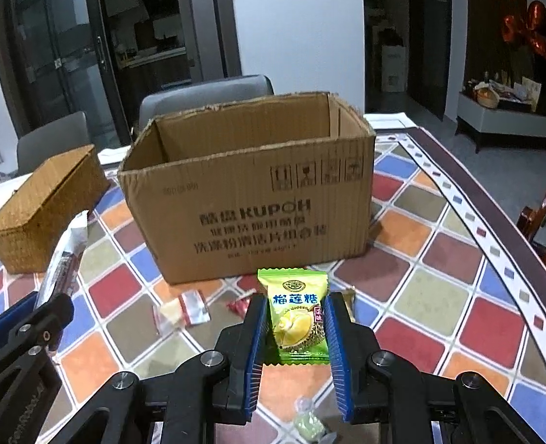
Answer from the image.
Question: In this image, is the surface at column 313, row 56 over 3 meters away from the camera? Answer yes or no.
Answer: No

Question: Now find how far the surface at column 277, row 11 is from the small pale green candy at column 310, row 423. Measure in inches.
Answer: Roughly 55.9 inches

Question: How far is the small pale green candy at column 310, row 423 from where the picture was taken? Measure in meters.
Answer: Roughly 0.190 meters

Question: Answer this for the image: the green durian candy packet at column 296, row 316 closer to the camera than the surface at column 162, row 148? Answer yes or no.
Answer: Yes

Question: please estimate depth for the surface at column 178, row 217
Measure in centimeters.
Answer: Roughly 26.7 centimeters

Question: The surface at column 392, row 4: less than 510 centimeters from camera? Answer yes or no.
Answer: Yes

